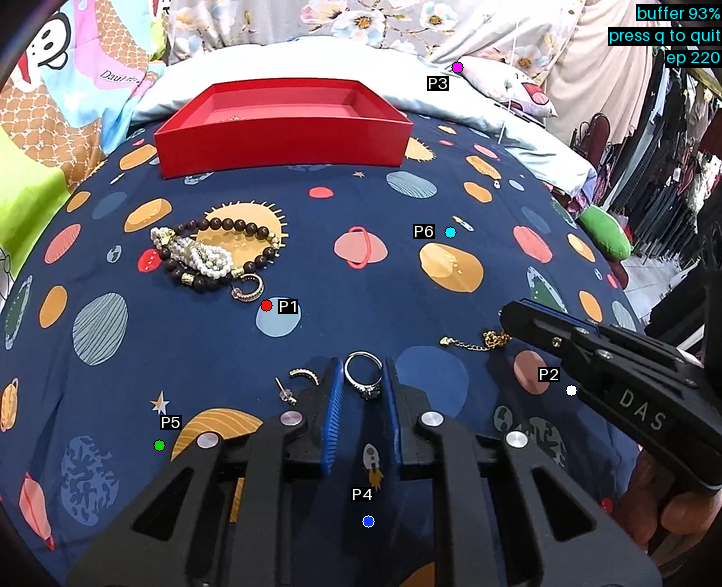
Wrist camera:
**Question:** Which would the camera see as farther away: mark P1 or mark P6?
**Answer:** mark P6

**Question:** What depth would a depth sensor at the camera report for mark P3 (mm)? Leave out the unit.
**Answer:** 884

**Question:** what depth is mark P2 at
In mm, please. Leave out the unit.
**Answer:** 140

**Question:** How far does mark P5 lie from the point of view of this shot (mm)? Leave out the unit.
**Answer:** 87

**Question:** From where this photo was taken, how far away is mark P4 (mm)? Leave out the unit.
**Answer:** 87

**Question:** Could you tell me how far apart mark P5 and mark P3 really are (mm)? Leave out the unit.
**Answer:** 1445

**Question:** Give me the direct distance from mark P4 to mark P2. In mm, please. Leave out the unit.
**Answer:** 152

